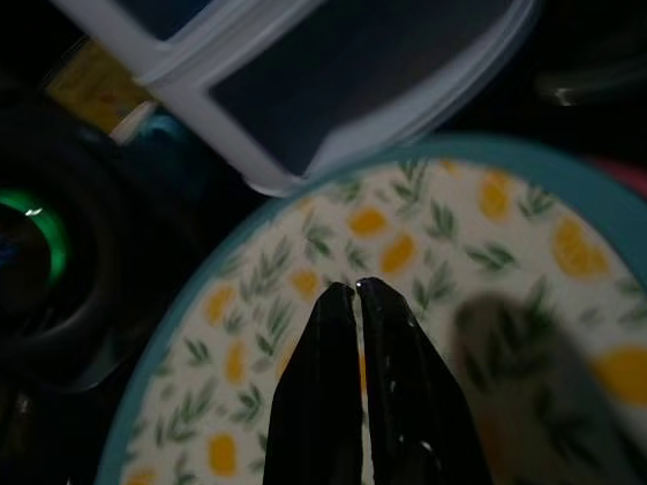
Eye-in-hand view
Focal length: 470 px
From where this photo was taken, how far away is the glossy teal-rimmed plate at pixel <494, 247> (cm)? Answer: 14.5
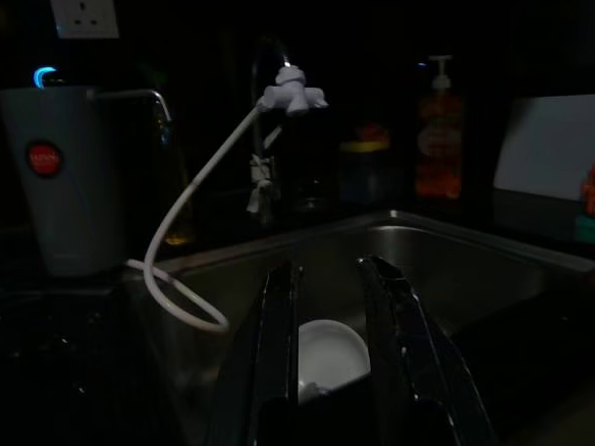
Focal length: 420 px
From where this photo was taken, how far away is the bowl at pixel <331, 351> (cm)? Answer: 59.8
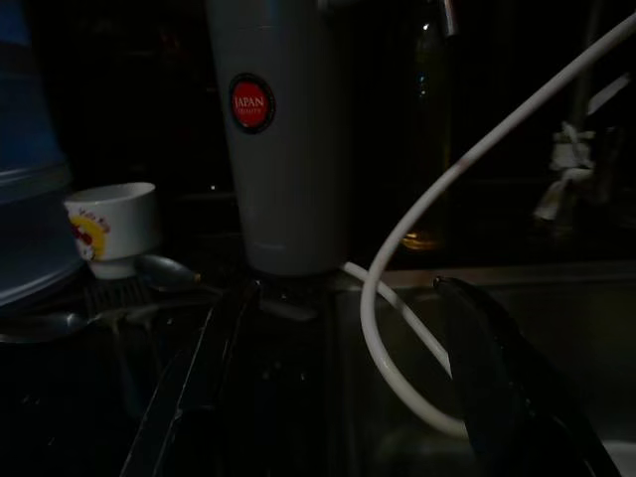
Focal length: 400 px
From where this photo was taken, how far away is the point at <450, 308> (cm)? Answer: 10.2
